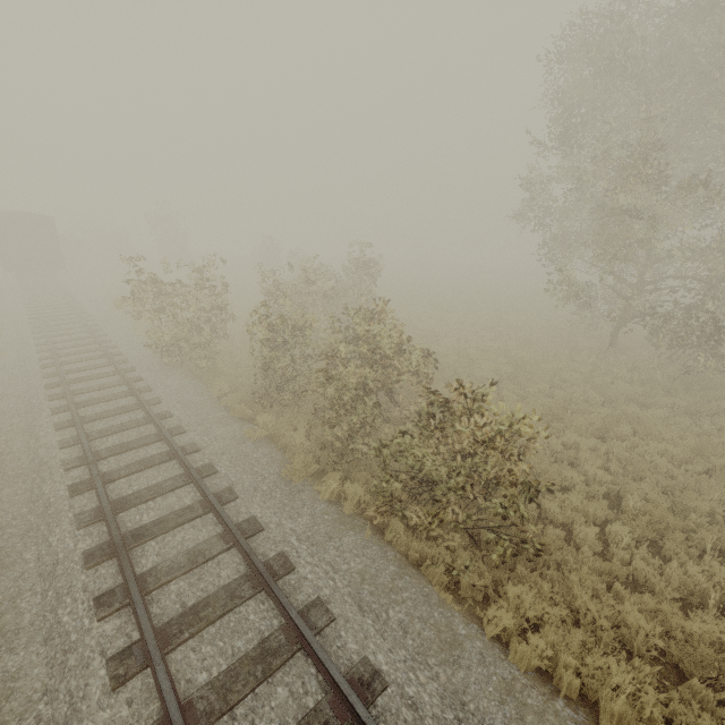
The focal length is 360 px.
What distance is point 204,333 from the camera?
13.4 metres

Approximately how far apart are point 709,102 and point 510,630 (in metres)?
16.8

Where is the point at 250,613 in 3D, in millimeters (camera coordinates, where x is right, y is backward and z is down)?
(-1586, -5152, 3566)

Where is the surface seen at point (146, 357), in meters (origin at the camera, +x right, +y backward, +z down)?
(-8.69, -14.60, -0.21)

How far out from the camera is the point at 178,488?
743 cm

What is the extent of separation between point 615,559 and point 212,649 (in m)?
6.98

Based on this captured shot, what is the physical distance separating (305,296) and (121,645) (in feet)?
43.8

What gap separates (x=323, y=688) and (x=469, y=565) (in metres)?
3.03

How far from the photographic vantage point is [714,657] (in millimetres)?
4965

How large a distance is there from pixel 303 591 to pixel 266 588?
54 centimetres

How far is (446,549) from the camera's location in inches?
271

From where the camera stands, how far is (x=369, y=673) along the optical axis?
14.7 ft

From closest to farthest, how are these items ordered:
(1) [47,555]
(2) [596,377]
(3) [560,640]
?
(3) [560,640], (1) [47,555], (2) [596,377]

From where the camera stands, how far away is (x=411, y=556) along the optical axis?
21.6ft

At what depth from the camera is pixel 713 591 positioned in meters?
6.09

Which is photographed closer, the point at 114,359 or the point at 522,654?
the point at 522,654

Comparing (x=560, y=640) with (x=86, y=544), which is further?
(x=86, y=544)

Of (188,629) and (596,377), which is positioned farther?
(596,377)

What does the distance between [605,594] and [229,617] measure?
614cm

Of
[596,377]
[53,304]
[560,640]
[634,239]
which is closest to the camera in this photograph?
[560,640]

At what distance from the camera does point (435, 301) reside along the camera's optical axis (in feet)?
91.4

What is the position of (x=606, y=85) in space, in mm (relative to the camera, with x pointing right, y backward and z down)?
(9349, -13883, -10607)
